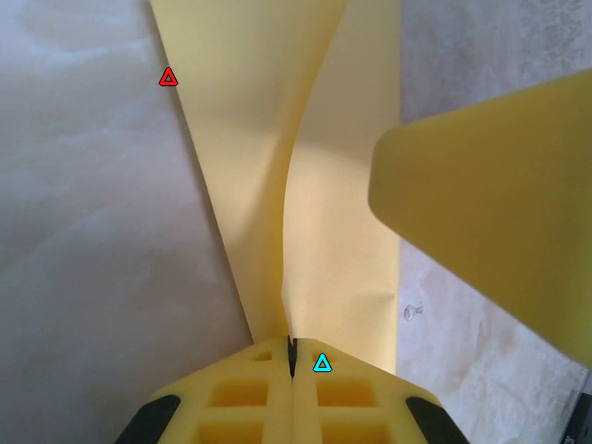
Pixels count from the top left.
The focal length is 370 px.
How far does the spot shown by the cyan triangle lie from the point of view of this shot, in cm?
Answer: 7.7 cm
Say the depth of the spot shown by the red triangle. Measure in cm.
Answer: 7.7 cm
